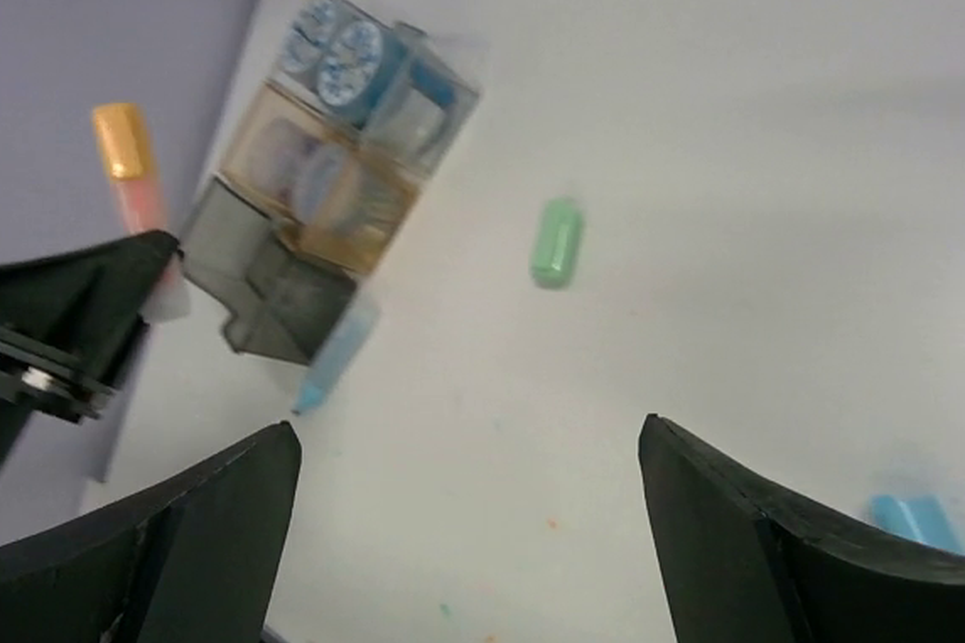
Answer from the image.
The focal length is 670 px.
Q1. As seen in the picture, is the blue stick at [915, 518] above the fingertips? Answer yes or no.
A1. no

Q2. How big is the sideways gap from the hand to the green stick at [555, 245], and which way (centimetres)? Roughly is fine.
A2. right by 4 centimetres

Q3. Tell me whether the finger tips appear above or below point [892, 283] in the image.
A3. below

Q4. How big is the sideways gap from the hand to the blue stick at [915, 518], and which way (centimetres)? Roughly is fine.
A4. right by 16 centimetres

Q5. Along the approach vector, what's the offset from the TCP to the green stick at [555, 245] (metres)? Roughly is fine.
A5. roughly 0.20 metres

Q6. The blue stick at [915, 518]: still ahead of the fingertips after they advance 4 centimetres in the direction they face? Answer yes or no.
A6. no

